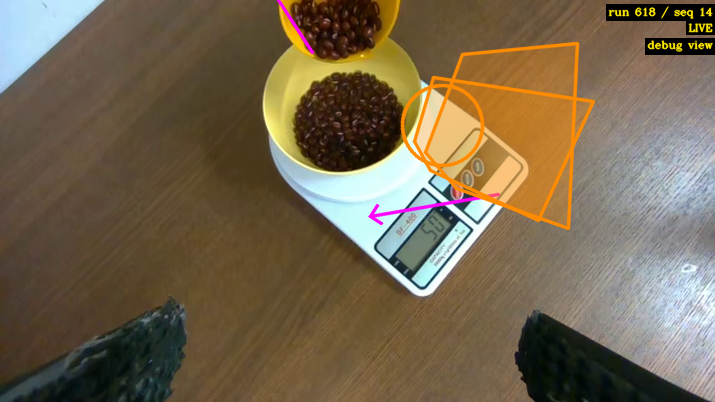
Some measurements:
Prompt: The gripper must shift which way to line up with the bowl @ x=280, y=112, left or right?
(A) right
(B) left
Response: B

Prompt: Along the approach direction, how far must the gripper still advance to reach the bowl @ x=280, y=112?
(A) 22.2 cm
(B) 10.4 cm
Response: A

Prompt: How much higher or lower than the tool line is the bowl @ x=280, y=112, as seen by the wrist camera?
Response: Up by 0.9 cm.

